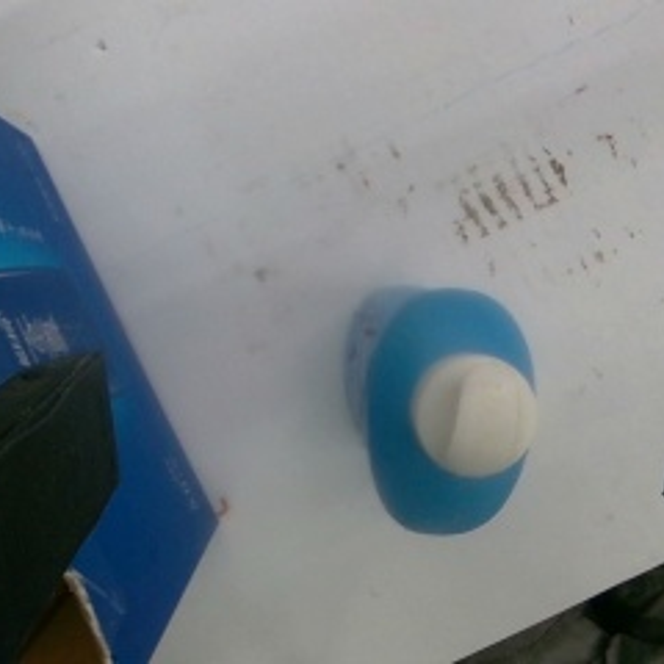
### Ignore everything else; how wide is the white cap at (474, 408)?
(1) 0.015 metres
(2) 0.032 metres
2

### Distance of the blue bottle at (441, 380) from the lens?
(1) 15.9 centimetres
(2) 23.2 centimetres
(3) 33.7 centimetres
1

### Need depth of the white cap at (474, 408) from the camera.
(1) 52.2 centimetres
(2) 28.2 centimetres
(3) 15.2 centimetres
3

